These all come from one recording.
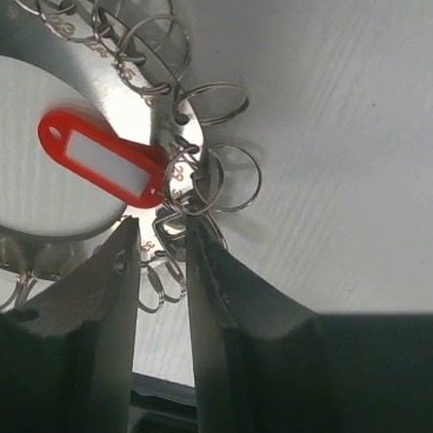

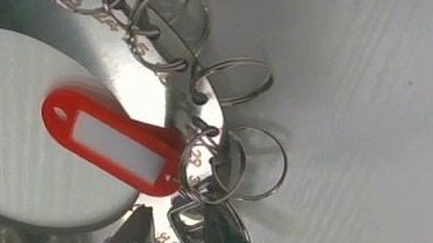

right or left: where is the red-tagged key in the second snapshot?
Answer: left
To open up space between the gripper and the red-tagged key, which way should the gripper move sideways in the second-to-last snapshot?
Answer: right
